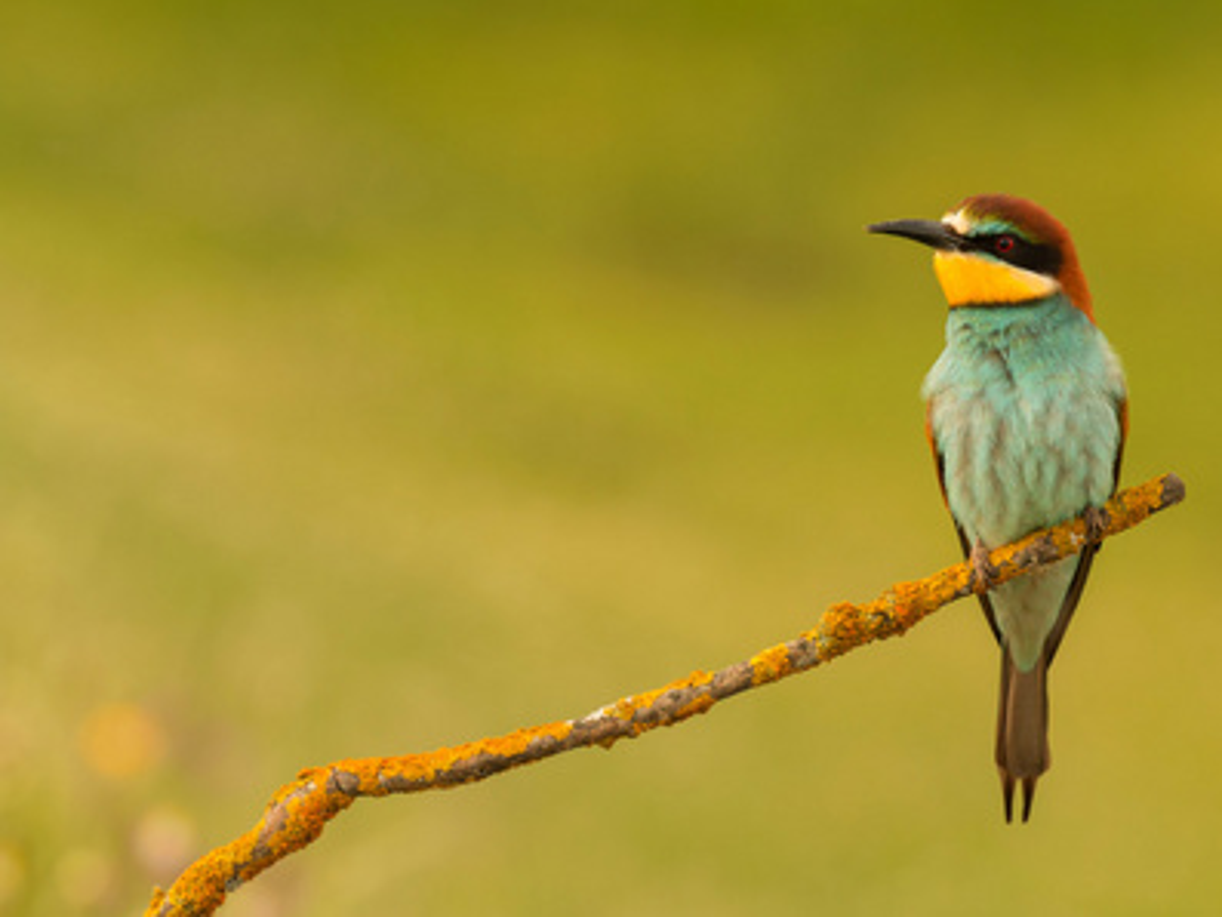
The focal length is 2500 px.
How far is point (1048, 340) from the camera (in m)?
0.925
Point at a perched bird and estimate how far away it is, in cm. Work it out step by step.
Position in the image: (1017, 435)
Edge pixels: (998, 195), (1029, 810)
Apparent size = sqrt((1029 - 998)**2 + (810 - 195)**2) = 616 px
Physical size ~ 23.0 cm
Depth = focal length * physical size / apparent size = 2500 * 23.0 / 616 = 93.3 cm
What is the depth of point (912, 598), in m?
0.785
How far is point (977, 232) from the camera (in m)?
0.891
